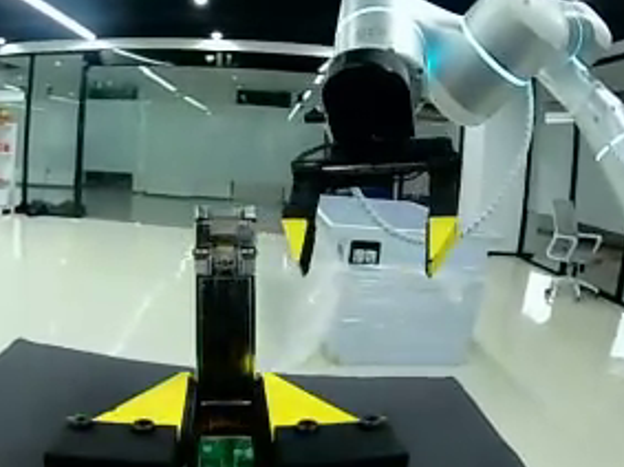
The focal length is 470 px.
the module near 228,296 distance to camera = 120 mm.
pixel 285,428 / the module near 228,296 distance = 42 mm.
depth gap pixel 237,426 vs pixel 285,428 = 22 mm.
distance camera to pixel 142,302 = 3008 mm.
